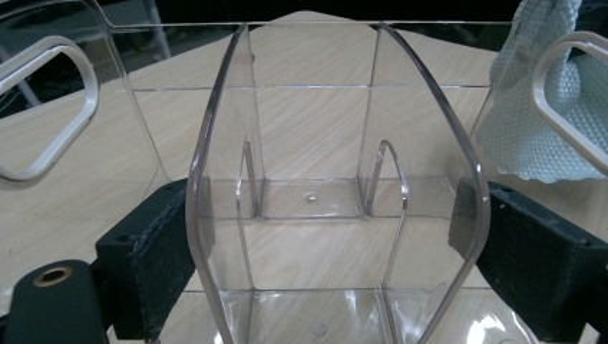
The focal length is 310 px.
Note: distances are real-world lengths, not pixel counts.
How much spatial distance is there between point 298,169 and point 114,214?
0.470 ft

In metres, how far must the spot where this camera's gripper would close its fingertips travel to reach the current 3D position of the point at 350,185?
0.138

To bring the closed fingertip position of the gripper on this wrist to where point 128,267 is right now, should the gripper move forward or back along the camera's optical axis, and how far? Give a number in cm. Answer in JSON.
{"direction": "back", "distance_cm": 5.4}

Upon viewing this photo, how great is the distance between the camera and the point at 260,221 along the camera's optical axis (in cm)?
22.7

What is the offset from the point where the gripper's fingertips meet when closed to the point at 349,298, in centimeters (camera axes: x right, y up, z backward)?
(1.7, -6.8, -7.1)

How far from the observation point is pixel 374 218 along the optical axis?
0.226 metres

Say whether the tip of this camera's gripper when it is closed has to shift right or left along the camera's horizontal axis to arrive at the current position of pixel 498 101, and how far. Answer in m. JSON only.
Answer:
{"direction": "right", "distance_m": 0.116}

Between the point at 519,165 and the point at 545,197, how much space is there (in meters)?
0.055

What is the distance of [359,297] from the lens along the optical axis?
0.607ft

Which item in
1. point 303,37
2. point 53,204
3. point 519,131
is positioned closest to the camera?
point 303,37

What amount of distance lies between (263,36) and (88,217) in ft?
0.614

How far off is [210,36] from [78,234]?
0.172 m

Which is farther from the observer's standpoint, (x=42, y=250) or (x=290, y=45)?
(x=42, y=250)

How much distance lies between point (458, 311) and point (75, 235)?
25.9cm

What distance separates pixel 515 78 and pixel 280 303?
0.639 ft

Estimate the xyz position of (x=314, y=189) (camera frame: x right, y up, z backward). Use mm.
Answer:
(8, -14, -248)

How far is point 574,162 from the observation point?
0.204m

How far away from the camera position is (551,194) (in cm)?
24.2

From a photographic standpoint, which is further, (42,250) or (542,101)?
(42,250)

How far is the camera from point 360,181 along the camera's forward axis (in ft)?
0.796

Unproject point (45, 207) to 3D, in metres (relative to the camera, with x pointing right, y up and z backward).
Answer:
(-0.204, -0.027, -0.243)

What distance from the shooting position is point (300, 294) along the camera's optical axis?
0.611 feet

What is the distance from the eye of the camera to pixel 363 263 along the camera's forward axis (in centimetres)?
20.2

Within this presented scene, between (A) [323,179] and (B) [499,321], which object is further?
(A) [323,179]

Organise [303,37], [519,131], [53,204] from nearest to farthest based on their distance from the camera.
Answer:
[303,37] < [519,131] < [53,204]

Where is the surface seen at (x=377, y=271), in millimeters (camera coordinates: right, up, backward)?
(46, -63, -196)

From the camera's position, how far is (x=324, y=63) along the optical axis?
179mm
